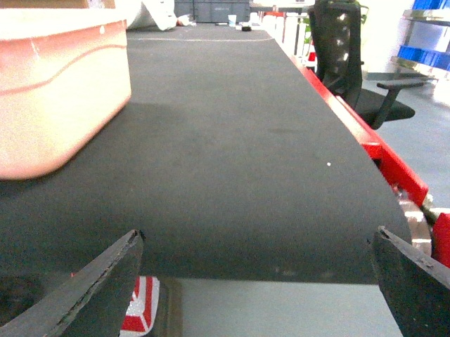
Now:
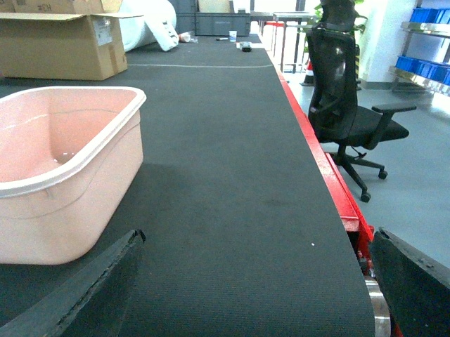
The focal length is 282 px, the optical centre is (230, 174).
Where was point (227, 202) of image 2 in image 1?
[226, 130]
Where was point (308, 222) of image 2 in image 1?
[321, 145]
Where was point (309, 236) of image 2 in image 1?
[324, 158]
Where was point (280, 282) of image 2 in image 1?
[291, 196]
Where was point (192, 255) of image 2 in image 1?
[183, 173]
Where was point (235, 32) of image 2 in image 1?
[234, 16]
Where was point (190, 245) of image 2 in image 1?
[182, 164]
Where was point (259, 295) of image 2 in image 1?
[266, 208]
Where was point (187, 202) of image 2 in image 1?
[179, 130]
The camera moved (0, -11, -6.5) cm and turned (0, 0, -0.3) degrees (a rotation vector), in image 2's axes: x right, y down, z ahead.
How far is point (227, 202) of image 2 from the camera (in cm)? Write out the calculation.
In image 1: (226, 130)
Lens distortion: small
Corrected for the turn = (226, 130) rotated by (0, 0, 0.3) degrees = (226, 130)
Disparity in y = 130 − 202 = -72 px
Pixels from centre = 130 − 174 = -44 px
Depth = (focal length × move down − pixels from centre × move ahead) ÷ disparity = (282 × (-11) − (-44) × (-6.5)) ÷ (-72) = (-3102 − 286) ÷ (-72) = -3388 ÷ (-72) = 47.1 cm
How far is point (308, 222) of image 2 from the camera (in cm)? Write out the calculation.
In image 1: (321, 145)
Lens distortion: small
Corrected for the turn = (321, 145) rotated by (0, 0, 0.3) degrees = (321, 145)
Disparity in y = 145 − 222 = -77 px
Pixels from centre = 145 − 174 = -29 px
Depth = (focal length × move down − pixels from centre × move ahead) ÷ disparity = (282 × (-11) − (-29) × (-6.5)) ÷ (-77) = (-3102 − 188.5) ÷ (-77) = -3290.5 ÷ (-77) = 42.7 cm
